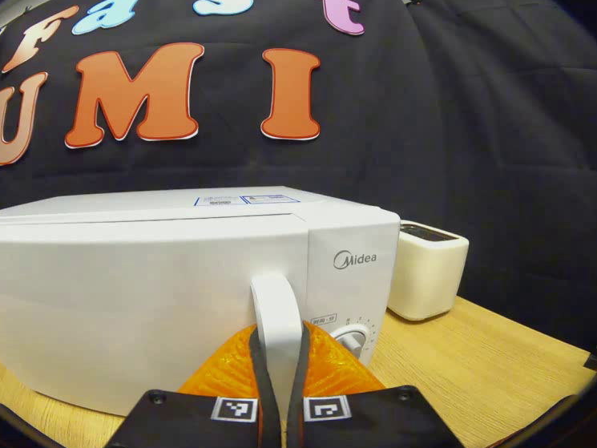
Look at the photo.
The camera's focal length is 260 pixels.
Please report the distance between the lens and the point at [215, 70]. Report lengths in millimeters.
Around 514 mm.
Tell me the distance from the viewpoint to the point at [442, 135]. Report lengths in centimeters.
Around 77.2 cm.
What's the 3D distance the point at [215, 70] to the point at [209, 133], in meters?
Around 0.196 m.
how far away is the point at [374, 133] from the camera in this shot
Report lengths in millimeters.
Around 699 mm.
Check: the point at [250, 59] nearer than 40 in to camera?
Yep.
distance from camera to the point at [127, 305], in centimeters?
Around 11.7 cm.
